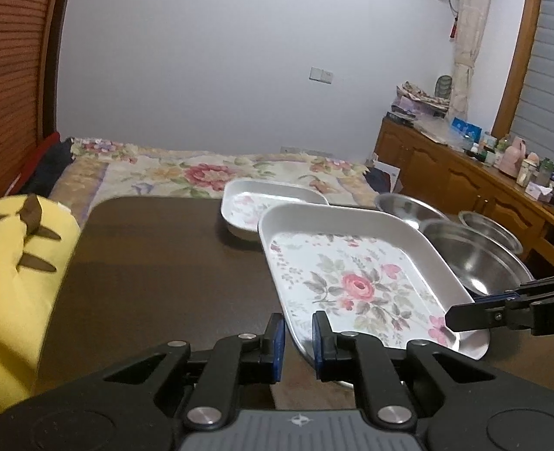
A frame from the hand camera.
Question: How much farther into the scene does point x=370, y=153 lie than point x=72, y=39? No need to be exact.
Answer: 1.0 m

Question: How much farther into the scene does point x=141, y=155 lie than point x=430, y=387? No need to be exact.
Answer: 1.2 m

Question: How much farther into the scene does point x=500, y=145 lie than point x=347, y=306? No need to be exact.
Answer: 1.4 m

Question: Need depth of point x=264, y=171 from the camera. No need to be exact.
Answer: 1.4 m

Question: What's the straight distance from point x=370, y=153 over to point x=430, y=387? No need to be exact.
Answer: 2.6 m

